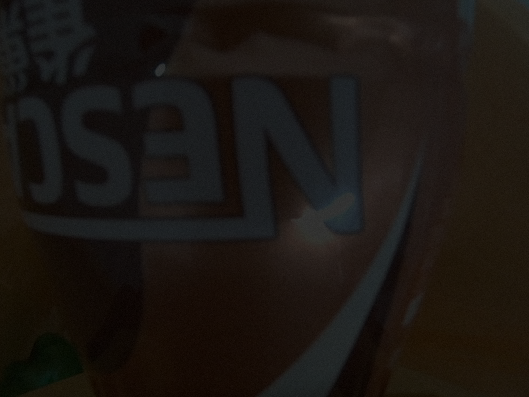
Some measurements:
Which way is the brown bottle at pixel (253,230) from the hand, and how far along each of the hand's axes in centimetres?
0.1 cm to the right, 4.9 cm up, 2.6 cm back
